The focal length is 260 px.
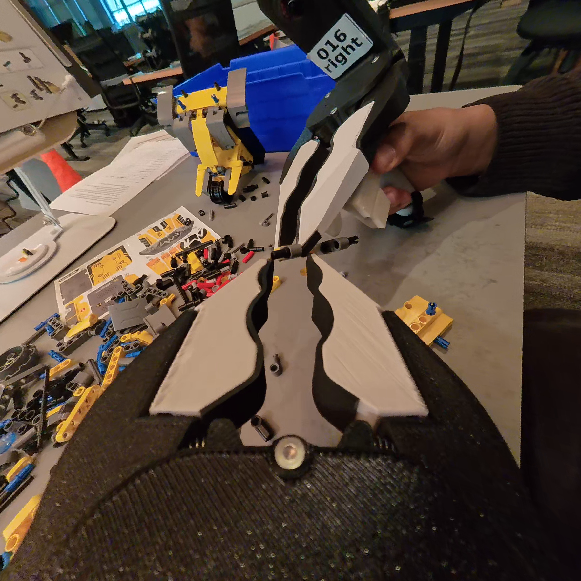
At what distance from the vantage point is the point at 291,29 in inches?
6.94

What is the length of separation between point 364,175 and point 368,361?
116 mm

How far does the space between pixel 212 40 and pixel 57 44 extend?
6.182 ft

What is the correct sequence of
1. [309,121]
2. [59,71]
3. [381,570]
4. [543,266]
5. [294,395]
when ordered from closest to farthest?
1. [381,570]
2. [294,395]
3. [309,121]
4. [59,71]
5. [543,266]

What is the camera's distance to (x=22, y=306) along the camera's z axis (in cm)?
32.9

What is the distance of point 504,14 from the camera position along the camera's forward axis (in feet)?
9.937

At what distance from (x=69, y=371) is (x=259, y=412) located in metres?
0.180

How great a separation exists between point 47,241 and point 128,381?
1.591 ft

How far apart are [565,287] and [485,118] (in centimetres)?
108.3

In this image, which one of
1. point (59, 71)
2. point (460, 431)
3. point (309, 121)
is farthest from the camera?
point (59, 71)

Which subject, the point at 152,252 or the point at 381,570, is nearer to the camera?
the point at 381,570

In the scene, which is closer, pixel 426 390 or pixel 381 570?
pixel 381 570

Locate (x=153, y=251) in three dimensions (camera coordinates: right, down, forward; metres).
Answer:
(-0.175, -0.051, 0.340)

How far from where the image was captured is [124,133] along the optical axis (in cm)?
394.8

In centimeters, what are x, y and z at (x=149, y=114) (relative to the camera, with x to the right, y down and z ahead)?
(-192.0, -241.3, 359.1)

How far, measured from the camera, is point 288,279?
25.2 centimetres

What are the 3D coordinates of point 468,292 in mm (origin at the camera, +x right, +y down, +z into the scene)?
(136, 1, 199)

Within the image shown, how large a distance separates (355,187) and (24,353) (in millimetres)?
325

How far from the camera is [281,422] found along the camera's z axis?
0.173 meters

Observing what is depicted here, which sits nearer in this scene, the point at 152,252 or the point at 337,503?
the point at 337,503

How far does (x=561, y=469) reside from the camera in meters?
0.201

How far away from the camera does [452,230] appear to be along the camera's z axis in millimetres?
241

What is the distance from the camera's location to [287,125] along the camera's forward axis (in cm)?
39.7
